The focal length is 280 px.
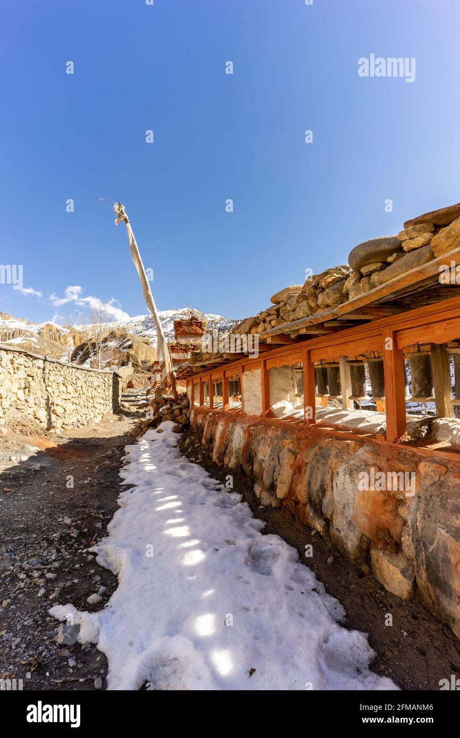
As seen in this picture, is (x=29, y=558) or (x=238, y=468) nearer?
(x=29, y=558)

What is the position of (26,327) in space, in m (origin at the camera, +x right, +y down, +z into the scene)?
(-44.30, -9.09, 60.59)

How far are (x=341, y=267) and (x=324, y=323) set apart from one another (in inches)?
29.4

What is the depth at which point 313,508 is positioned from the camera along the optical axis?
3904 mm

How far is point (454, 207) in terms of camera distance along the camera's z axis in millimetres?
2100

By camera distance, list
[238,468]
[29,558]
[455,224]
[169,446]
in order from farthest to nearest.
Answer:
1. [169,446]
2. [238,468]
3. [29,558]
4. [455,224]

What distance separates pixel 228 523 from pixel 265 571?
3.68ft

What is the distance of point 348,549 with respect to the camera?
330 cm

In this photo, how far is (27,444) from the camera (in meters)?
7.77

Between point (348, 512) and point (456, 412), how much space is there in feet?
20.9

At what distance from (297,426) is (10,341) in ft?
139

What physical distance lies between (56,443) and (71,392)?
12.0 ft

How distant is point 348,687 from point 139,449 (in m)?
8.51

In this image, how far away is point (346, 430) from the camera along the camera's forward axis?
13.4ft

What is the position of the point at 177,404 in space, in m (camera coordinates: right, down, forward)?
(-2.72, 1.85, 14.30)

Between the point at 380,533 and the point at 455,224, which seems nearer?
the point at 455,224

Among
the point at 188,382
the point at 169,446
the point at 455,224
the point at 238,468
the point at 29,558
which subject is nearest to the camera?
the point at 455,224

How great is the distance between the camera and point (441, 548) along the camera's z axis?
2350mm

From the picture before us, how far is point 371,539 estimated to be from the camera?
10.0 ft

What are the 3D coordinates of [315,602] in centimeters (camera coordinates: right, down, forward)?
(92, 252, 299)

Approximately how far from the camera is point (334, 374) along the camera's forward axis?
26.1 feet

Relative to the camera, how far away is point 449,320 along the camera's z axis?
2588mm
